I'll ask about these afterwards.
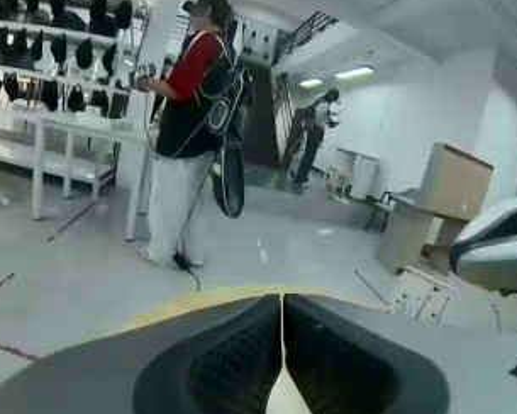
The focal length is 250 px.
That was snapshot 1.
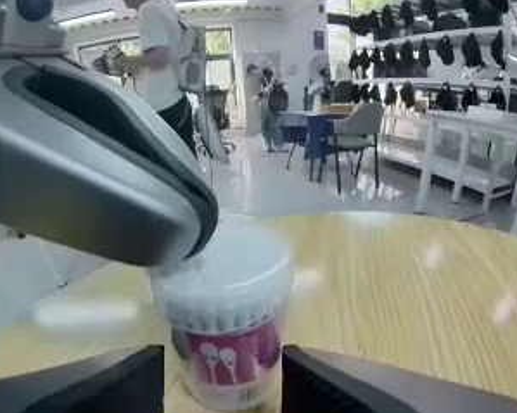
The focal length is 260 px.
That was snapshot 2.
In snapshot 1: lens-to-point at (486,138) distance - 8.1 ft
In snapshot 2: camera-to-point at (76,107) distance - 0.3 ft
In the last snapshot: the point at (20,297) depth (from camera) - 3.7 ft
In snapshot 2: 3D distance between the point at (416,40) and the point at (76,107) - 10.0 ft
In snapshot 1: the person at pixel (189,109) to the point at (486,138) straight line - 11.4 ft
